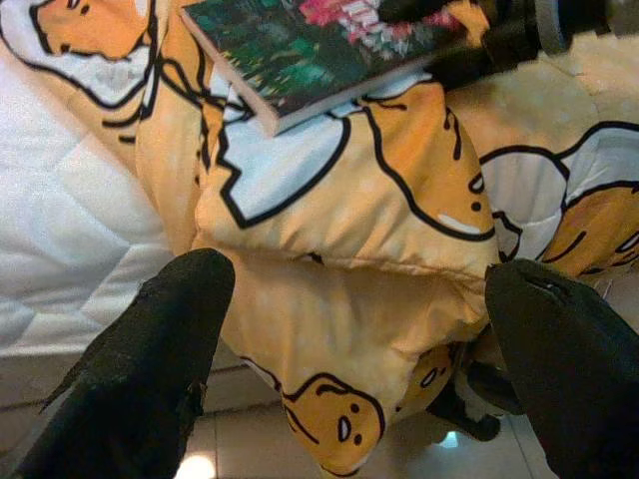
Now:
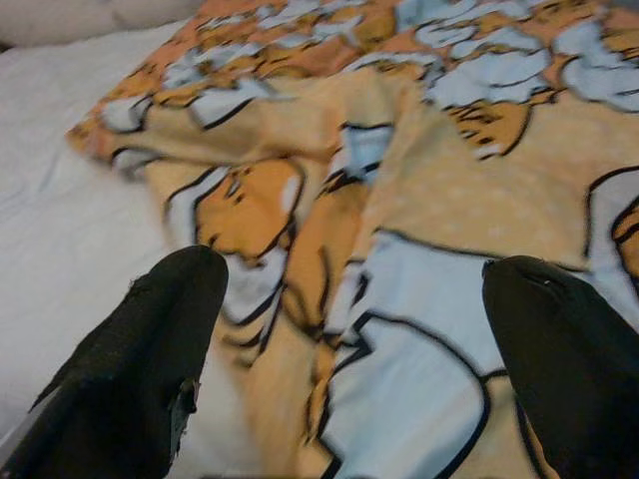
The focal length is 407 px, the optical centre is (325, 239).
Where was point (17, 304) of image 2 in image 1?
out of view
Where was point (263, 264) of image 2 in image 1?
[128, 58]
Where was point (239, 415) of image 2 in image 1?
[138, 192]
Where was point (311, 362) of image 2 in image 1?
[199, 118]
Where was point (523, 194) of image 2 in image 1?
out of view
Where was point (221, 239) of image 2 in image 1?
[74, 43]
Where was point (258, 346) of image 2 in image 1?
[138, 120]
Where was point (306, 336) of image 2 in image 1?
[187, 101]
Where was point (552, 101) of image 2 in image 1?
out of view
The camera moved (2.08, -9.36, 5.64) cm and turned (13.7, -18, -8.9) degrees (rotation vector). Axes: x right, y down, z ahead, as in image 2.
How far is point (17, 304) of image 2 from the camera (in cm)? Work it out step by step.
Match in image 1: out of view, so can't triangulate
Depth ~ 38.2 cm
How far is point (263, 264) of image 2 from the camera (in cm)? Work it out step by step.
Match in image 1: (128, 58)
Lens distortion: small
Corrected for the turn = (128, 58) rotated by (-13.7, 18, 8.9) degrees = (296, 161)
Parallax in y = 161 - 264 = -103 px
Pixels from centre = 161 - 239 = -78 px
Depth = (focal length * move down - pixels from centre * move ahead) / parallax = (407 * (-9.36) - (-78) * 5.64) / (-103) = (-3809.52 - (-439.92)) / (-103) = -3369.6 / (-103) = 32.7 cm
